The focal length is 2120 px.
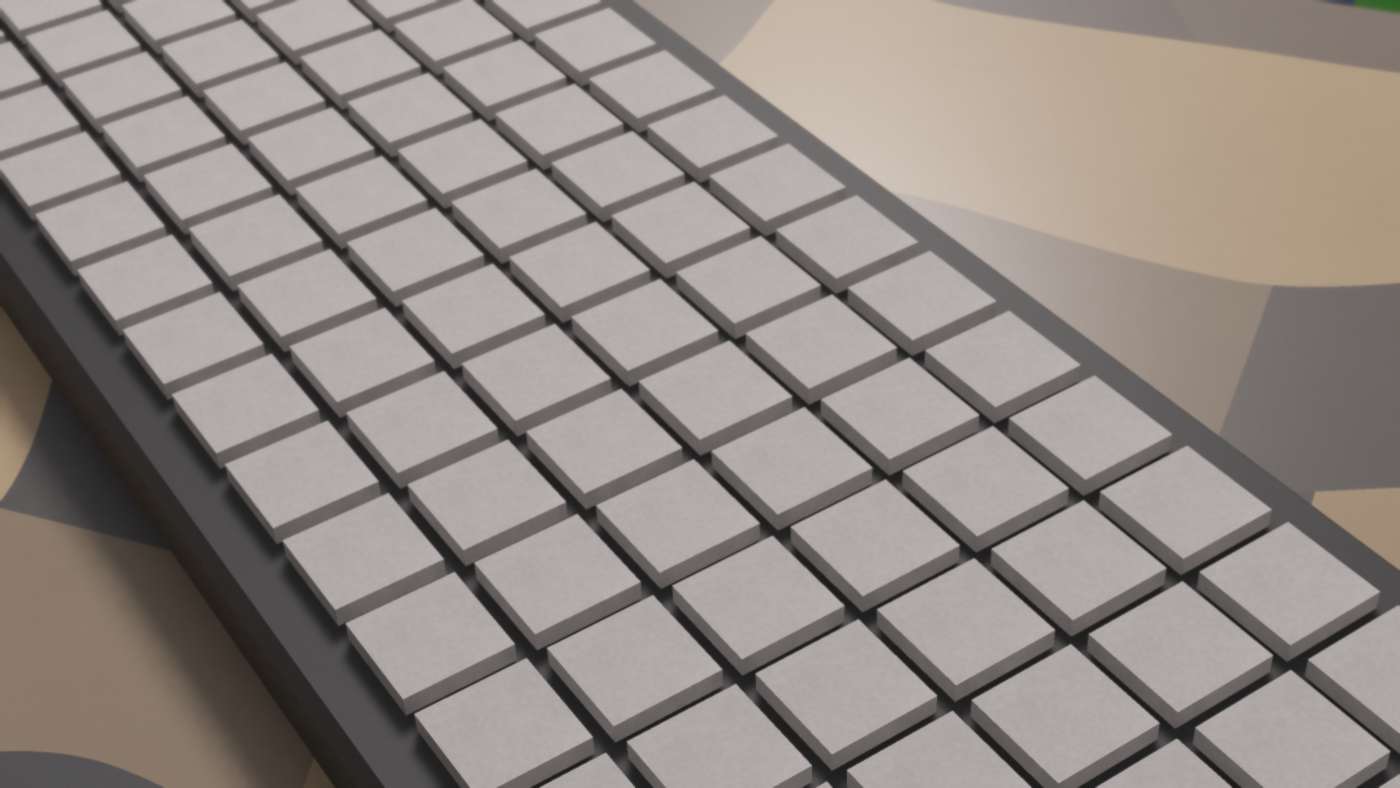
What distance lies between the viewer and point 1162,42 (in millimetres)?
409

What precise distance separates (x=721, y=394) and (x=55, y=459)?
105 mm

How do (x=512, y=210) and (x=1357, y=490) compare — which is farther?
(x=512, y=210)

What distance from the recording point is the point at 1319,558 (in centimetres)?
27.6

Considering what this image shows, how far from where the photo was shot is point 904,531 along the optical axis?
0.283 meters

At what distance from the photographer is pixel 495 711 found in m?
0.261

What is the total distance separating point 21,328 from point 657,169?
0.350 ft

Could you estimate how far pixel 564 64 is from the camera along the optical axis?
0.381 meters

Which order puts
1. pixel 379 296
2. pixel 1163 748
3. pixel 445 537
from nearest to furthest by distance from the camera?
pixel 1163 748 → pixel 445 537 → pixel 379 296

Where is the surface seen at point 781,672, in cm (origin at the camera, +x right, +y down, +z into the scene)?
(1.0, 3.5, 26.4)

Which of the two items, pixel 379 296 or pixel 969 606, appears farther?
pixel 379 296

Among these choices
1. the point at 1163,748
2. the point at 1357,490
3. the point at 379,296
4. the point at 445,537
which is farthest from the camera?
the point at 379,296

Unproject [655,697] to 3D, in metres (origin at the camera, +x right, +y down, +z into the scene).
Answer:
(-0.005, 0.037, 0.262)

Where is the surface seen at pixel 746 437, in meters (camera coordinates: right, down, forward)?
(0.007, 0.006, 0.299)

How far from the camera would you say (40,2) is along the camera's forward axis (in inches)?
15.84

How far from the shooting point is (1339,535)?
0.931 ft

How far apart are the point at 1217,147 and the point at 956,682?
156 mm

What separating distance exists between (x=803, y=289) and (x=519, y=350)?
4.5 centimetres

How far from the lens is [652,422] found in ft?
0.991

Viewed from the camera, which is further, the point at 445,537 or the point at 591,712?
the point at 445,537

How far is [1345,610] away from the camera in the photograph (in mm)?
269

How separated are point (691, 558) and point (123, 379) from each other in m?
0.096

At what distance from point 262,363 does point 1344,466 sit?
0.530 ft
